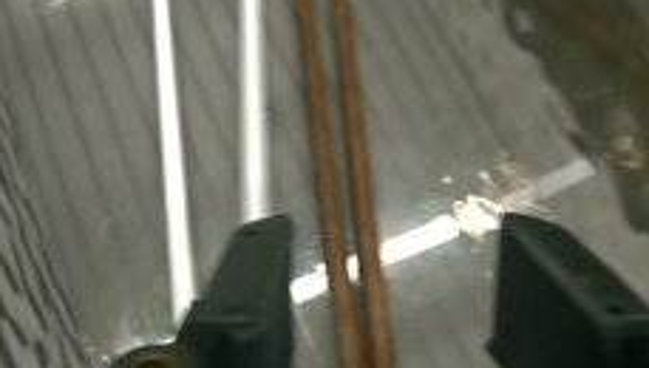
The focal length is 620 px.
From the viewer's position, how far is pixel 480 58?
209 mm

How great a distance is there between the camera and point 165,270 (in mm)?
184

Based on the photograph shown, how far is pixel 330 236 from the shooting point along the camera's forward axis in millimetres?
190

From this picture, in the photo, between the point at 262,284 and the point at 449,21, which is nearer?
the point at 262,284

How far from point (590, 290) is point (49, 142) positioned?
0.570ft

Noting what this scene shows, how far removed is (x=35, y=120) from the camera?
201mm

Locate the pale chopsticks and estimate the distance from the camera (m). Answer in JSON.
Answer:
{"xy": [250, 94], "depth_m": 0.211}

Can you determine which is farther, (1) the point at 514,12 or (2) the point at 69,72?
(2) the point at 69,72

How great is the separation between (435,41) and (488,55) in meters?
0.027

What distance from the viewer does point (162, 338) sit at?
0.176m

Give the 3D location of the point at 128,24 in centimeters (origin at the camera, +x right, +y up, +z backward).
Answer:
(-6.8, 5.5, -21.9)

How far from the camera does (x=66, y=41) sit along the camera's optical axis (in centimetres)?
21.4

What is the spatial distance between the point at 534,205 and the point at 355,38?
8.6 cm

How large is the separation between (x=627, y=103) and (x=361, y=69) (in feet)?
0.302

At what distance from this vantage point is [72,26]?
0.712 feet

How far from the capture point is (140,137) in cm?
20.2

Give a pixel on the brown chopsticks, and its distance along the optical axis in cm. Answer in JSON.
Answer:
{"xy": [367, 250], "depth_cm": 19.0}

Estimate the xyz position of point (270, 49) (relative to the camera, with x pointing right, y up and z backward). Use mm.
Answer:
(-19, 47, -219)
